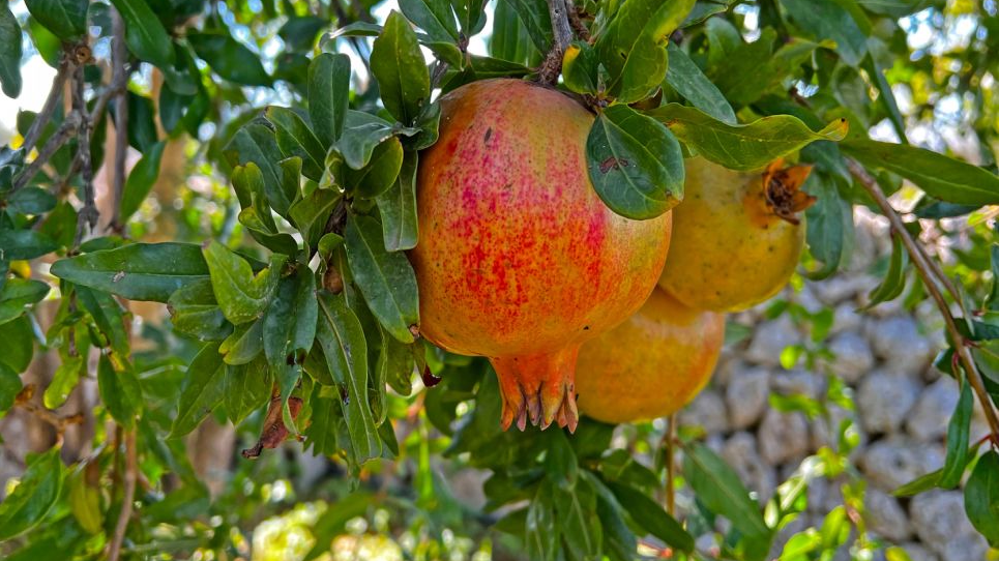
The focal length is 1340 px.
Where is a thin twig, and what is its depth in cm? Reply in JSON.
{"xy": [122, 518], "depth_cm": 65.4}
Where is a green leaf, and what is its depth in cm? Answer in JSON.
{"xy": [744, 137], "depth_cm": 38.7}
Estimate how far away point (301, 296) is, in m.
0.404
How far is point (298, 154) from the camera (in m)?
0.413
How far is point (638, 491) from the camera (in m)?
0.655
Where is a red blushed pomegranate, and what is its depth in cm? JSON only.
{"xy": [524, 245], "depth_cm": 38.5}
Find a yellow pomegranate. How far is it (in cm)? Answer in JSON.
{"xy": [735, 235], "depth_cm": 51.5}
